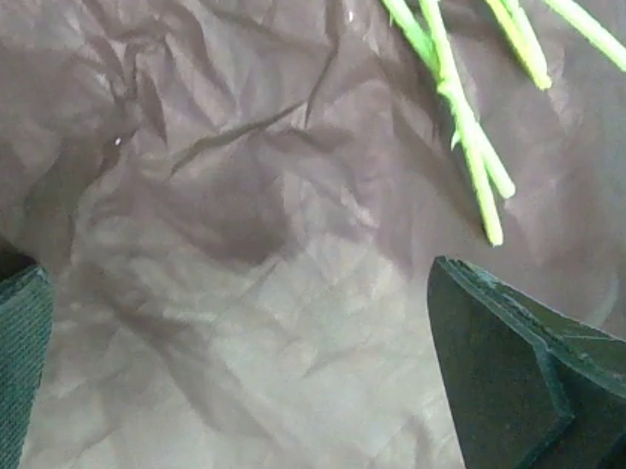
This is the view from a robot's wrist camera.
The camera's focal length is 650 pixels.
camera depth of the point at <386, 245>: 20.6 centimetres.
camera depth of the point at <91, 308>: 15.5 centimetres.
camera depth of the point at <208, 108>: 16.5 centimetres.
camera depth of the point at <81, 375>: 15.7 centimetres.
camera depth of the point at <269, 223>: 18.1 centimetres.
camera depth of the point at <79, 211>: 14.9 centimetres.
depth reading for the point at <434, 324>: 15.3 centimetres.
